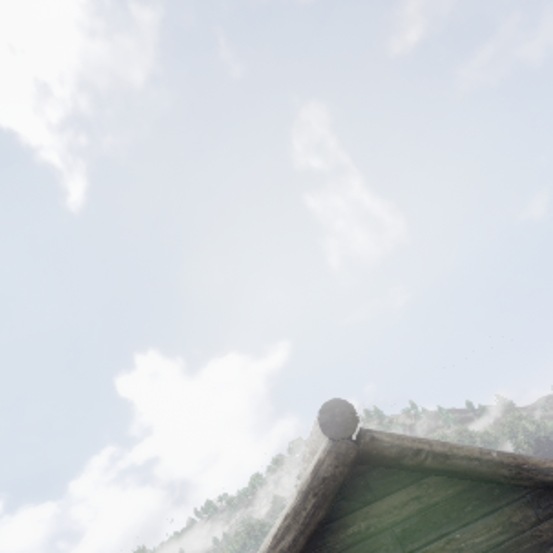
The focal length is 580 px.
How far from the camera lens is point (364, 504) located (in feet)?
19.6

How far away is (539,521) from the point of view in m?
6.05

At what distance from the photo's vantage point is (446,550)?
5.80m

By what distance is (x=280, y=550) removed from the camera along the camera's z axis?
549 centimetres

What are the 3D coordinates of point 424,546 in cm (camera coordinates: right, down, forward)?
(151, 282, 580)

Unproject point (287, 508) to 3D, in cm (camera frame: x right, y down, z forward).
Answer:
(11, 242, 578)

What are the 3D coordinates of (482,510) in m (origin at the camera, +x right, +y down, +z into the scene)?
(2.18, 2.53, 6.06)

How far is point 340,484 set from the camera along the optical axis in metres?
5.93

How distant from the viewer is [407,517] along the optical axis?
594 cm

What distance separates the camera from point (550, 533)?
5.99 meters

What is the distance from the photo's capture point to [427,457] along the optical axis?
6.15 meters

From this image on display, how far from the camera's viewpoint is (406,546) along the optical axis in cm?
578
